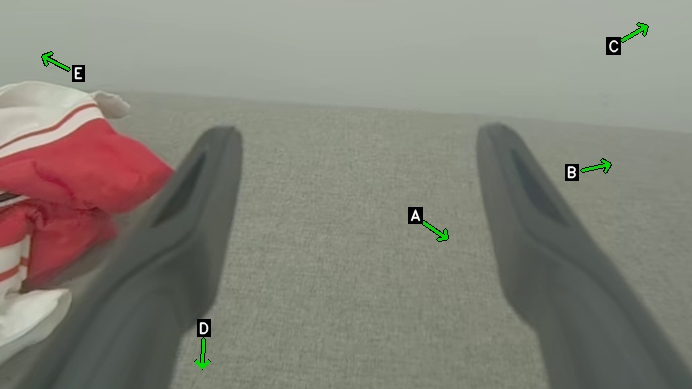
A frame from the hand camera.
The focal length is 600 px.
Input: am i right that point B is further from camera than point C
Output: No.
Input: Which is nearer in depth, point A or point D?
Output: Point D.
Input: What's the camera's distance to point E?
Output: About 69.3 cm.
